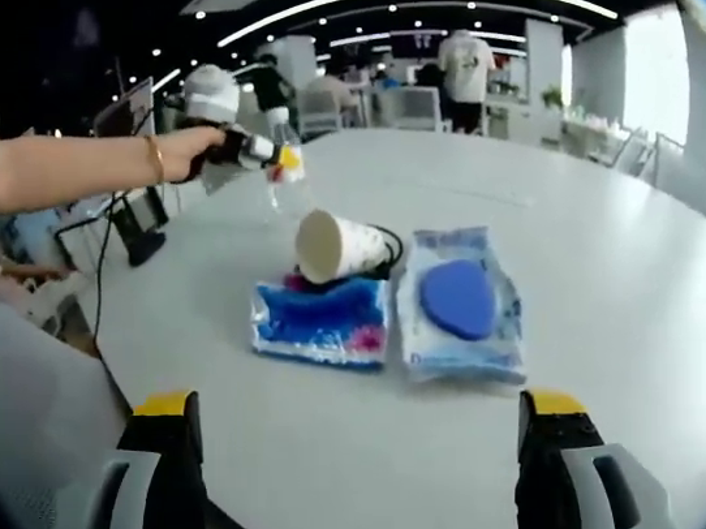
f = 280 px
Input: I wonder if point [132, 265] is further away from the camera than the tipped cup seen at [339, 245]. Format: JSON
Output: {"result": true}
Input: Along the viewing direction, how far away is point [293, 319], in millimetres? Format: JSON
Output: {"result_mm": 261}
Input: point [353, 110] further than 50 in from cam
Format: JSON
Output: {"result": true}
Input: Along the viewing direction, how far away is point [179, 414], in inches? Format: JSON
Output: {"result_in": 2.9}
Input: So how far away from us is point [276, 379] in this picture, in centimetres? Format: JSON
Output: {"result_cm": 22.2}
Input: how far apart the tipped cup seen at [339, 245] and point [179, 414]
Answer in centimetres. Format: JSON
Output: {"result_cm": 19.7}
